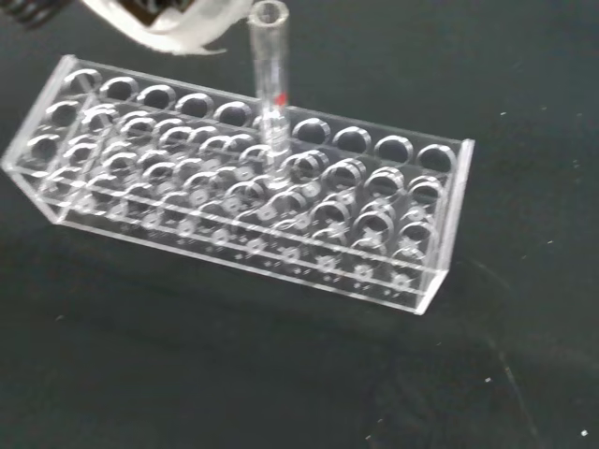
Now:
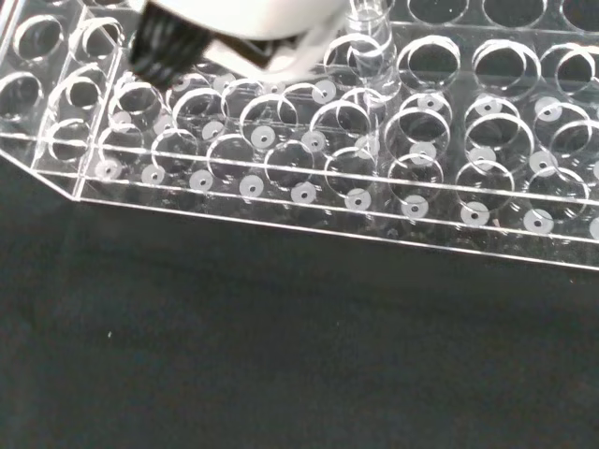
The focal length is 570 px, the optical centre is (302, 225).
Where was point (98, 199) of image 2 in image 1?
[74, 224]
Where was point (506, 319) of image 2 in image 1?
[336, 330]
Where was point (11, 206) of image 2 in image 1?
[10, 221]
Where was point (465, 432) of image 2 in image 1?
[299, 398]
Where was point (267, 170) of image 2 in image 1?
[198, 218]
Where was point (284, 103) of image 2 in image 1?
[215, 178]
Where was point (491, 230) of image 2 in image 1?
[335, 274]
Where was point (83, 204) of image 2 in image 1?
[60, 227]
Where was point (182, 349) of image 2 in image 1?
[120, 331]
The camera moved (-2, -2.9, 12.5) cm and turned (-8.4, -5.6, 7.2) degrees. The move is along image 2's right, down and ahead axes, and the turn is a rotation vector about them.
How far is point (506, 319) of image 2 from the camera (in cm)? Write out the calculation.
In image 1: (336, 330)
Lens distortion: small
Corrected for the turn = (336, 330) rotated by (8.4, 5.6, -7.2) degrees = (399, 238)
Shift in x = 399 - 506 = -107 px
Pixels from centre = 399 - 302 = 97 px
Depth = (focal length * move right - pixels from centre * move ahead) / shift = (570 * (-2) - 97 * 12.5) / (-107) = (-1140 - 1212.5) / (-107) = -2352.5 / (-107) = 22.0 cm
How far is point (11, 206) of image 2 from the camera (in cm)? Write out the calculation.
In image 1: (10, 221)
Lens distortion: small
Corrected for the turn = (10, 221) rotated by (8.4, 5.6, -7.2) degrees = (72, 171)
Shift in x = 72 - 11 = 61 px
Pixels from centre = 72 - 302 = -230 px
Depth = (focal length * move right - pixels from centre * move ahead) / shift = (570 * (-2) - (-230) * 12.5) / 61 = (-1140 - (-2875)) / 61 = 1735 / 61 = 28.4 cm
